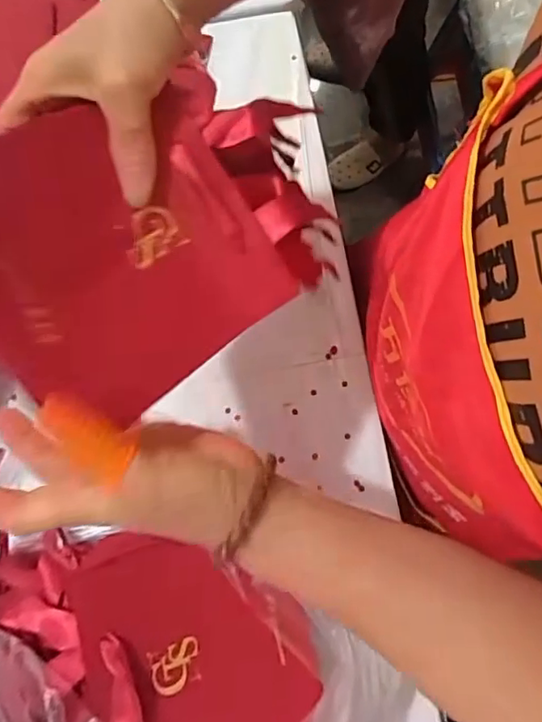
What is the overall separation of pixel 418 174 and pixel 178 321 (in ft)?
4.083

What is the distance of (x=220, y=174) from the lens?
0.900 feet

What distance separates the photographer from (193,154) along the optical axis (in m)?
0.268

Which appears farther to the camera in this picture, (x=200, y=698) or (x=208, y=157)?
(x=200, y=698)

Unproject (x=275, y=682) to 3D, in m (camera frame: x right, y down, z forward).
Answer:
(0.006, 0.198, 0.419)

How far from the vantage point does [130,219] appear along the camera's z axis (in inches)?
10.58

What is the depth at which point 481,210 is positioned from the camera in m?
0.202

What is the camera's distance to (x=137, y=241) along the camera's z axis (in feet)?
0.891

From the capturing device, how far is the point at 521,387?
19.0 centimetres

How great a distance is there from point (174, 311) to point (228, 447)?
7.9 cm

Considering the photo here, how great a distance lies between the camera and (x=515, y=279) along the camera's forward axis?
7.40 inches

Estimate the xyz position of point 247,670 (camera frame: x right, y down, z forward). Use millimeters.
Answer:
(-12, 191, 420)

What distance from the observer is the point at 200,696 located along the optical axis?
41.2 centimetres

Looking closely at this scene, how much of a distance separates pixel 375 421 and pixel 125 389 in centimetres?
26.8

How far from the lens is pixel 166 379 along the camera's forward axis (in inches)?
10.79

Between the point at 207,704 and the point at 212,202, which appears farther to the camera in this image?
the point at 207,704

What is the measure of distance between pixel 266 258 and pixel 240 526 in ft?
0.419

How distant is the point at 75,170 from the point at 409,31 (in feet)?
3.250

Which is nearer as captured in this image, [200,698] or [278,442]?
[200,698]

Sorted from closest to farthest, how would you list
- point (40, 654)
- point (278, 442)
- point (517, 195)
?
point (517, 195) < point (40, 654) < point (278, 442)

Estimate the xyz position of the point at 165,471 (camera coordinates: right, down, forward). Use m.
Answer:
(-0.044, 0.043, 0.261)

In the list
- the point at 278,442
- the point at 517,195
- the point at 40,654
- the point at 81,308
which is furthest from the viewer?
the point at 278,442

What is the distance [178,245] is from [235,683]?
0.293 meters
